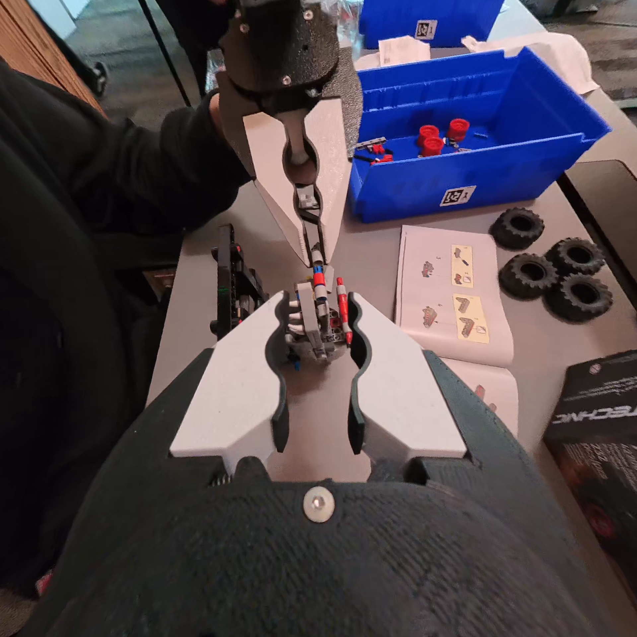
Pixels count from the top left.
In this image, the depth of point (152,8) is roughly one hundred four inches.
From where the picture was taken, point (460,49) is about twenty-four inches away.
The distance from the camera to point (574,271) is thirteen inches.
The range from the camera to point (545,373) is twelve inches.
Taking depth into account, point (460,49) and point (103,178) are thirty-one inches apart.
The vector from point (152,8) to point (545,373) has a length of one hundred seventy-two inches.
